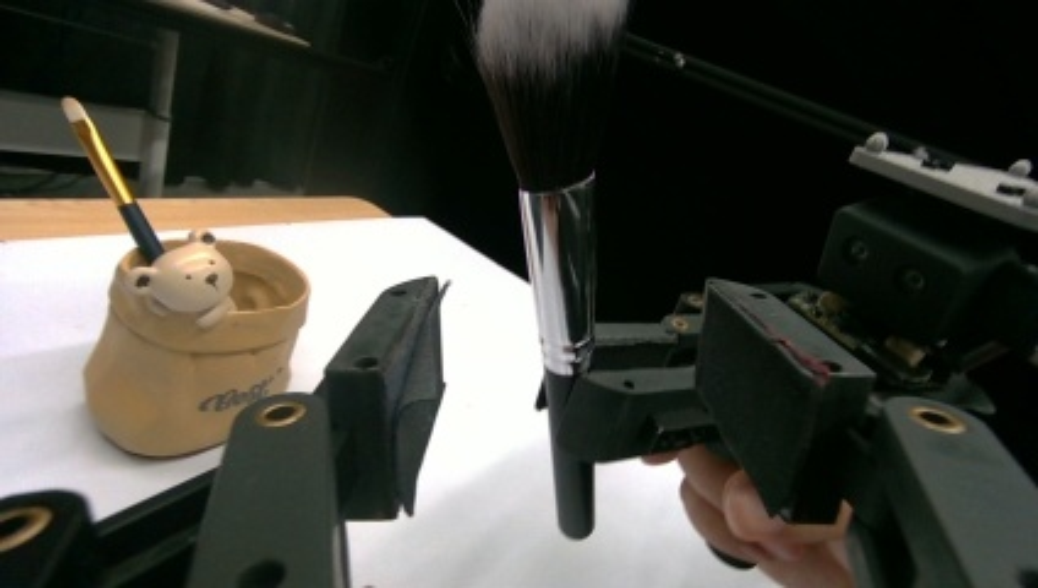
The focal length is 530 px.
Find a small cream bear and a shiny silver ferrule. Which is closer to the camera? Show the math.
Small cream bear: at (184, 282), depth ≈ 19.4 cm
Shiny silver ferrule: at (556, 209), depth ≈ 10.1 cm
Comparison: 10.1 < 19.4
Answer: shiny silver ferrule
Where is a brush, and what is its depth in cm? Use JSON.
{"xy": [549, 42], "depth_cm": 8.2}
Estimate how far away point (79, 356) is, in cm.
26.7
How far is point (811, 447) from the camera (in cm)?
7.1
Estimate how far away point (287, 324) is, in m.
0.24
